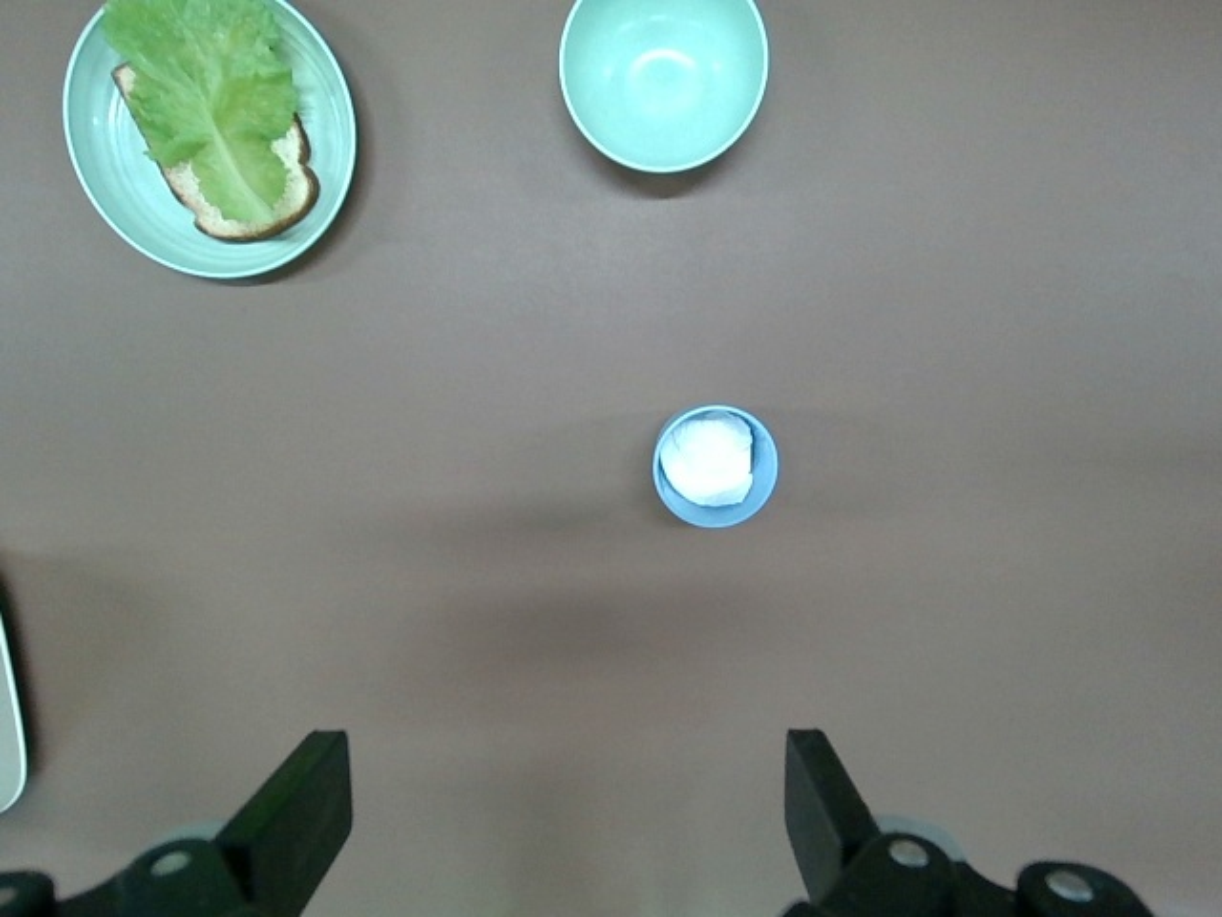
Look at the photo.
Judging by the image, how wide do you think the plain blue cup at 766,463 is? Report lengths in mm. 90
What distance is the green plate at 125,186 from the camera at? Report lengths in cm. 52.3
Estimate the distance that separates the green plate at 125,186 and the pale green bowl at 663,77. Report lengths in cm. 39.0
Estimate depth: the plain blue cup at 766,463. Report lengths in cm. 51.6
